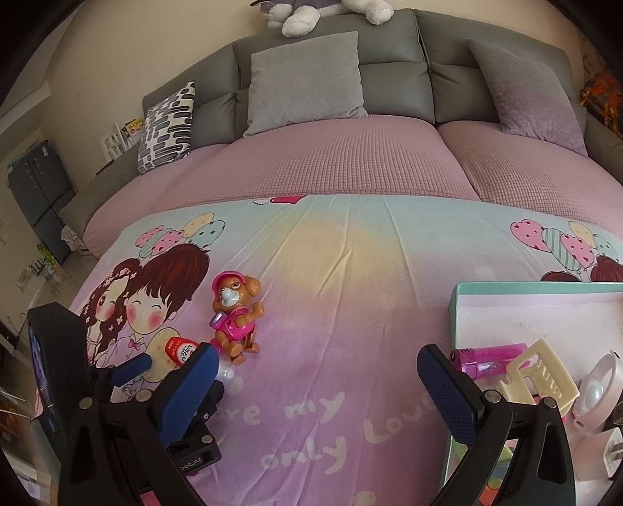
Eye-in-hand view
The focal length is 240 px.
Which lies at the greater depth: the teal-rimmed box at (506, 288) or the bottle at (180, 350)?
the bottle
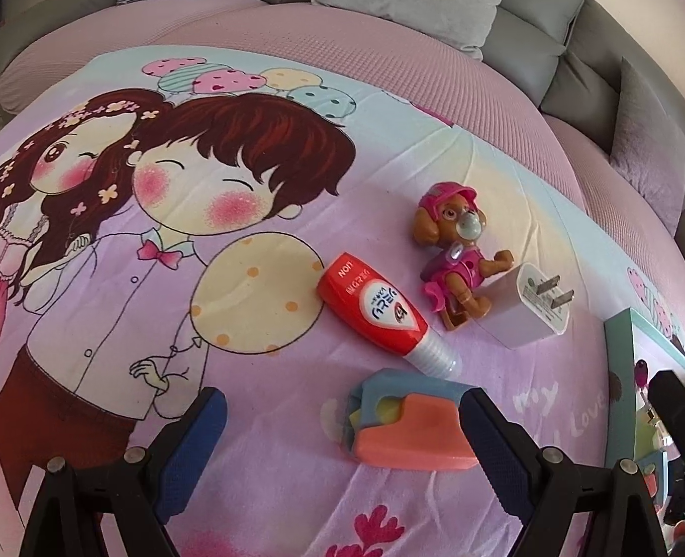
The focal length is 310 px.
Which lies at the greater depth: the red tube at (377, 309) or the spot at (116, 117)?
the spot at (116, 117)
